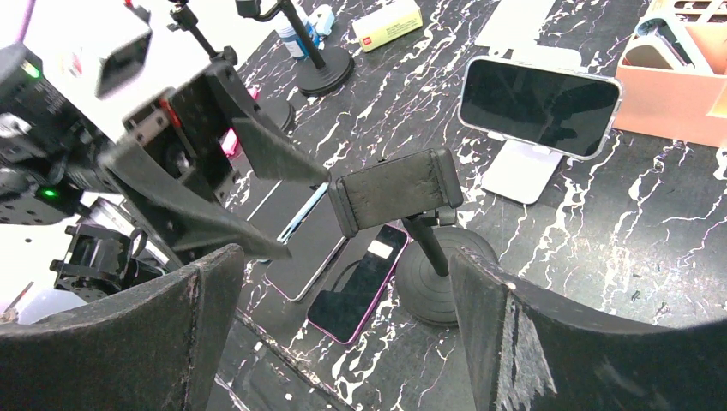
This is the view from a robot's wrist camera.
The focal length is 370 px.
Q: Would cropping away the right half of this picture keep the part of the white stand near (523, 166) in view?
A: no
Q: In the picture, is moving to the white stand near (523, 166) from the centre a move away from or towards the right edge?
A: towards
